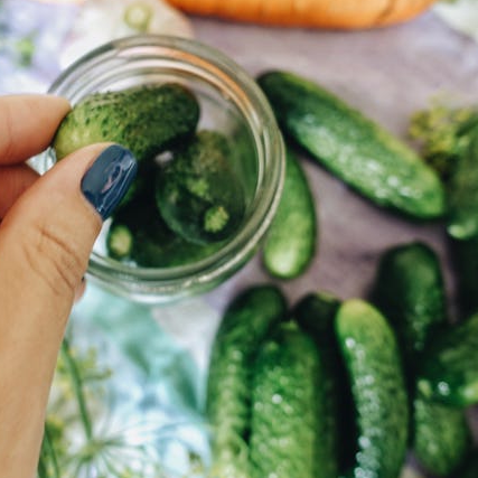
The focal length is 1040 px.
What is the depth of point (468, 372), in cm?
34.1
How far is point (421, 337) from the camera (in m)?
0.362
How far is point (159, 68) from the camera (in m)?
0.343
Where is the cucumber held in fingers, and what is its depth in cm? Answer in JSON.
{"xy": [131, 120], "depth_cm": 29.9}
